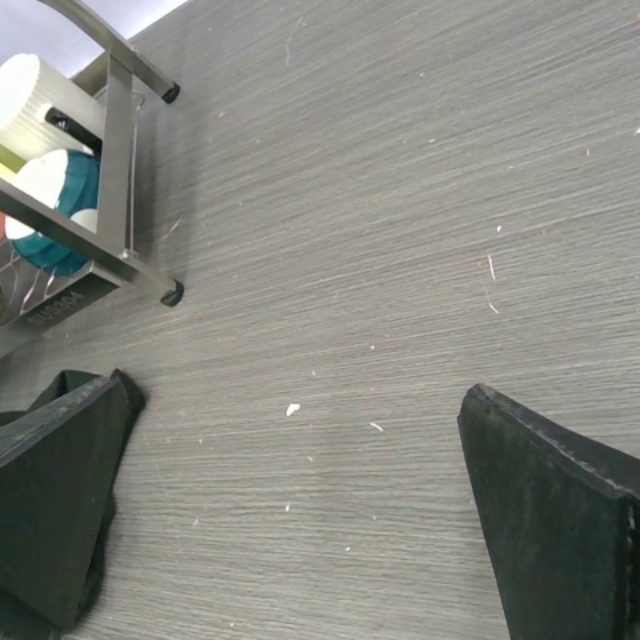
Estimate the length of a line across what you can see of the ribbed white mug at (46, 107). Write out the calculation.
Physical size ≈ 8.2 cm
Endpoints: (14, 151), (69, 78)
Size in pixels = √((69 − 14)² + (151 − 78)²) = 91 px
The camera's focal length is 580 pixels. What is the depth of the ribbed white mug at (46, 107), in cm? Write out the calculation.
Depth = focal length × physical size ÷ size in pixels = 580 × 8.2 ÷ 91 = 52.3 cm
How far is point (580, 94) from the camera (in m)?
0.338
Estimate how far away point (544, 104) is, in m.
0.350
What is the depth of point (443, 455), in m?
0.310
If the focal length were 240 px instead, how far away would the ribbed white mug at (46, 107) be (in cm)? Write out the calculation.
Depth = focal length × physical size ÷ size in pixels = 240 × 8.2 ÷ 91 = 21.6 cm
